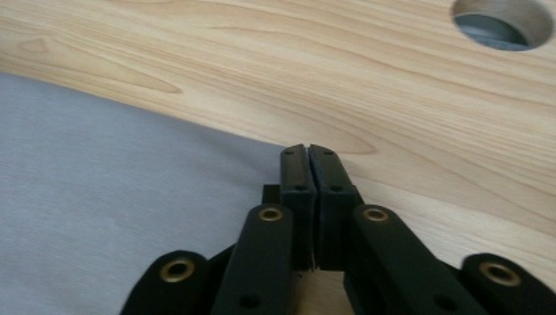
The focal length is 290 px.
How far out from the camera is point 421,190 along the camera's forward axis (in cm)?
11.3

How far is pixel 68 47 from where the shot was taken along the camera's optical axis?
0.542 feet

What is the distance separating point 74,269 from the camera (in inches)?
4.22

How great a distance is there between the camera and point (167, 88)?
146 mm

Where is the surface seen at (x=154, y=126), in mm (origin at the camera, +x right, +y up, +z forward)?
(-56, 14, 130)

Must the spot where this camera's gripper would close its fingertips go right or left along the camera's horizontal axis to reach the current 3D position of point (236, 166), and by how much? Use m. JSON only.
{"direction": "left", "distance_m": 0.023}

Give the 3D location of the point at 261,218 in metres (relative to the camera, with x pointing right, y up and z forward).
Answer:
(-0.004, -0.015, 0.070)

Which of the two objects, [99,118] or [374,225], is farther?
[99,118]

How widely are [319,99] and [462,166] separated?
0.067 metres

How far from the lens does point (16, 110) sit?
0.146m

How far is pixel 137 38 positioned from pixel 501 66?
7.64 inches

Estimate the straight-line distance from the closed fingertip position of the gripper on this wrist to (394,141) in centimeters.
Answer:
4.6

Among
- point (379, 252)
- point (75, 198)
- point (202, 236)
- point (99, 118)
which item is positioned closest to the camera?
point (379, 252)

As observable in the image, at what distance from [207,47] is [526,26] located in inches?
7.00

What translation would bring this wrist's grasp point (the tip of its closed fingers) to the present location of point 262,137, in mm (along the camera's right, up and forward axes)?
(-15, 16, 17)

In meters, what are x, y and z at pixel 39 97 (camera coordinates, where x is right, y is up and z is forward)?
(-0.126, 0.031, 0.149)

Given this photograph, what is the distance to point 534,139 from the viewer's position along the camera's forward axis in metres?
0.119

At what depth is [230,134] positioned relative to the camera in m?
0.126

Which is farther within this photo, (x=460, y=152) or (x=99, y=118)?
(x=99, y=118)

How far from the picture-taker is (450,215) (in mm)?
108

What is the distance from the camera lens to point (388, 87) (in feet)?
0.449

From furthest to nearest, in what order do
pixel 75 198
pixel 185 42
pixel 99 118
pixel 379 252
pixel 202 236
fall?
pixel 185 42 → pixel 99 118 → pixel 75 198 → pixel 202 236 → pixel 379 252

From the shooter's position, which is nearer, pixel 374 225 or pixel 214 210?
pixel 374 225

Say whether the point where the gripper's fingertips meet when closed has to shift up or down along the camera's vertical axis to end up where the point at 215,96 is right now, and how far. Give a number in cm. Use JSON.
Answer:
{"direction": "up", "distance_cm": 3.7}

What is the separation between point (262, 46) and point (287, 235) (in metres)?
0.120

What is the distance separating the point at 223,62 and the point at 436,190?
0.388ft

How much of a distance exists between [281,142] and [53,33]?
16.0 cm
